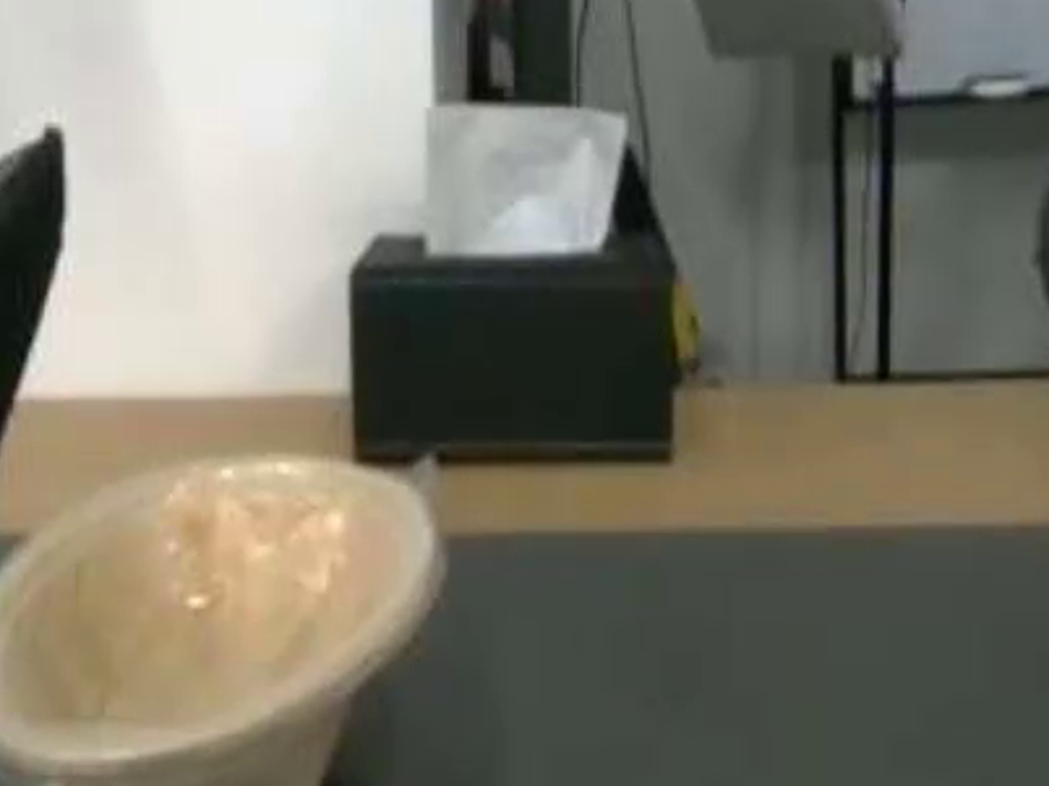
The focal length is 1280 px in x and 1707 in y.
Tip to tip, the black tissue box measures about 19.5 cm.
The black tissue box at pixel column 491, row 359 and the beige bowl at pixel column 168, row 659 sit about 33.0 cm from each other.
